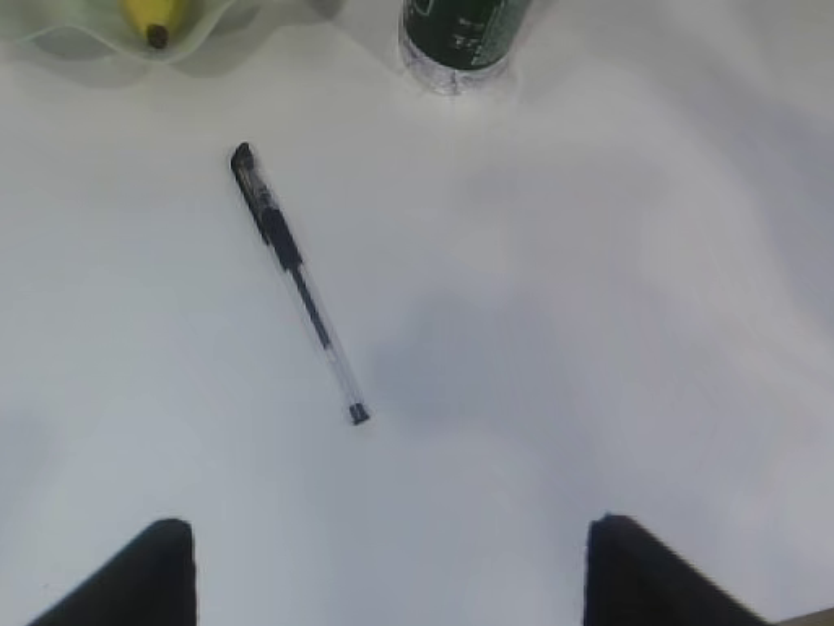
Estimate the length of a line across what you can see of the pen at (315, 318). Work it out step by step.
True size ≈ 14.9 cm
Endpoints: (236, 150), (365, 421)
Size in pixels = √((365 - 236)² + (421 - 150)²) = 300 px
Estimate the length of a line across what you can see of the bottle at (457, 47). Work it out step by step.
True size ≈ 5.7 cm
Endpoints: (400, 47), (511, 47)
Size in pixels = 511 - 400 = 111 px
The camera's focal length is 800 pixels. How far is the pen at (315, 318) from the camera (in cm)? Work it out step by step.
Depth = focal length · true size / size in pixels = 800 · 14.9 / 300 = 39.7 cm
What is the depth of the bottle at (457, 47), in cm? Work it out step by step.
Depth = focal length · true size / size in pixels = 800 · 5.7 / 111 = 41.1 cm
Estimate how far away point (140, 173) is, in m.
0.391
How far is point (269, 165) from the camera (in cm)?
40.3
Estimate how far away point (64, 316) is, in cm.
36.8
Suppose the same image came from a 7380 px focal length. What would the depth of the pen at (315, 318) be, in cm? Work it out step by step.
Depth = focal length · true size / size in pixels = 7380 · 14.9 / 300 = 366.5 cm
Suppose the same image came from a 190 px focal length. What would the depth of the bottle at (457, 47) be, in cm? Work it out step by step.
Depth = focal length · true size / size in pixels = 190 · 5.7 / 111 = 9.8 cm
